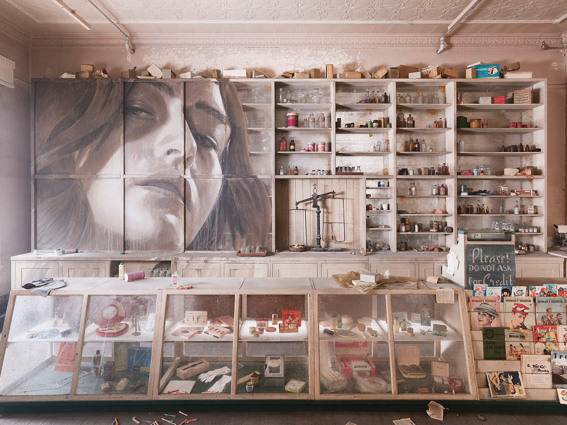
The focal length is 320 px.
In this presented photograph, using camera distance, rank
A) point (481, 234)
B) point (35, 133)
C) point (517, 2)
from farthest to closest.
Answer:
point (35, 133) > point (517, 2) > point (481, 234)

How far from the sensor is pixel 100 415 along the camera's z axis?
2428 millimetres

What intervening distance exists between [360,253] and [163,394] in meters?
2.84

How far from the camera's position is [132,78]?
4.67 metres

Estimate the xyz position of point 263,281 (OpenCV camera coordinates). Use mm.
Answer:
(-160, 592, 2715)

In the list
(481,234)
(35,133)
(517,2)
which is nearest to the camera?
(481,234)

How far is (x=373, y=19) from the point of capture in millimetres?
4232

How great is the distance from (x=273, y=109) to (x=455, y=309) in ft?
11.1

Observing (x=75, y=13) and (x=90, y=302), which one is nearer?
(x=90, y=302)

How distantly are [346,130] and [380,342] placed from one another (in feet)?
9.92

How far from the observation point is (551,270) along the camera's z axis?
3.89 meters

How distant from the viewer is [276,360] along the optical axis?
2.51 meters

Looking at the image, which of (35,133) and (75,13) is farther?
(35,133)

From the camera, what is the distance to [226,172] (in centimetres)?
455

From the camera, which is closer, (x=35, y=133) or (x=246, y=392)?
(x=246, y=392)

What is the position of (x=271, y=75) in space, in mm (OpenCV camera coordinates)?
(-153, -2059, 4769)

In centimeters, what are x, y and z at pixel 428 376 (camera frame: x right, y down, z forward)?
(111, 124, 231)

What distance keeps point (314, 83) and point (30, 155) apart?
422cm

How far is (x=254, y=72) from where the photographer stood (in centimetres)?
446

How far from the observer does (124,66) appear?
497 cm

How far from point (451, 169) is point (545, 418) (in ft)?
10.2

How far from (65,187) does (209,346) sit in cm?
350

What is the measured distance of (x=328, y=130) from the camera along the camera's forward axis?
15.0 ft
